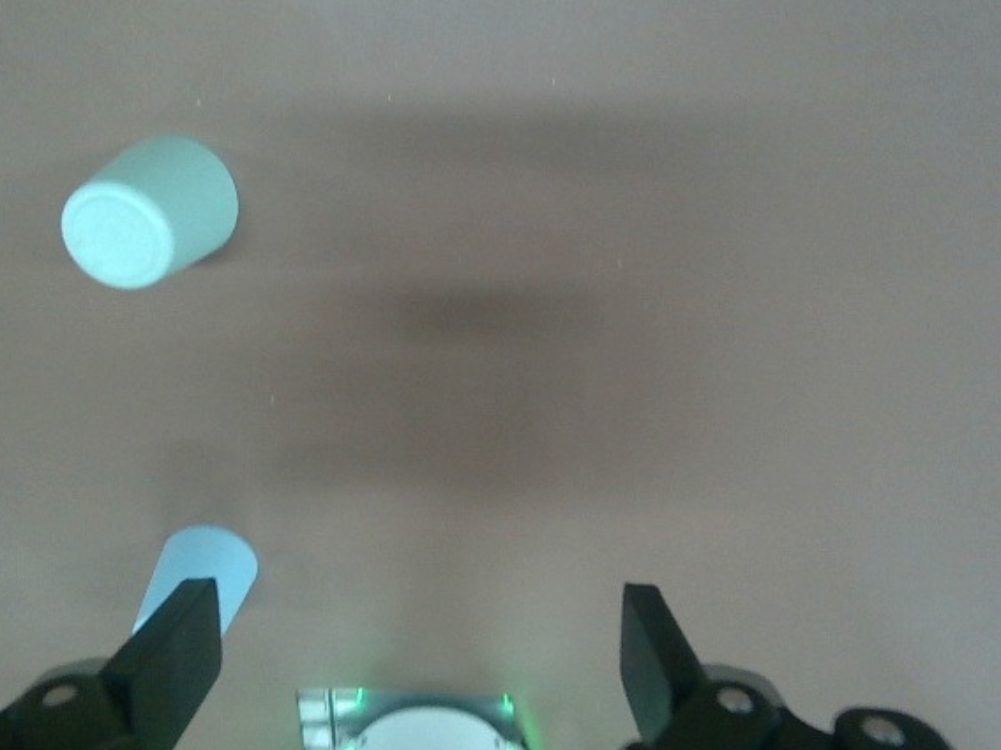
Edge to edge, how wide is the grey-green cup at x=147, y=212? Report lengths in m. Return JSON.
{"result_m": 0.067}
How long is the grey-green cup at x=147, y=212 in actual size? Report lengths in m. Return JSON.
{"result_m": 0.103}
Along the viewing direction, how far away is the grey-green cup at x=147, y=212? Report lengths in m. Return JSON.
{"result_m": 0.334}
